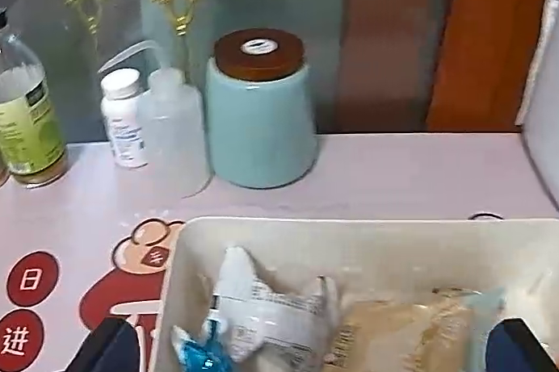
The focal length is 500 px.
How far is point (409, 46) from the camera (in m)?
0.557
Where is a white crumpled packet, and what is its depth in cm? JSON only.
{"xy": [262, 300], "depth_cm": 32.8}
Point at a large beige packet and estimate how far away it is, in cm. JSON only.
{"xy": [400, 365], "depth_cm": 30.5}
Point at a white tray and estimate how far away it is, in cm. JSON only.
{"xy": [392, 234], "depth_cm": 36.6}
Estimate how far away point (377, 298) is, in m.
0.407
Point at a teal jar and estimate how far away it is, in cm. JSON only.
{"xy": [258, 113], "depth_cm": 44.4}
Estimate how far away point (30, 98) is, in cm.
43.1
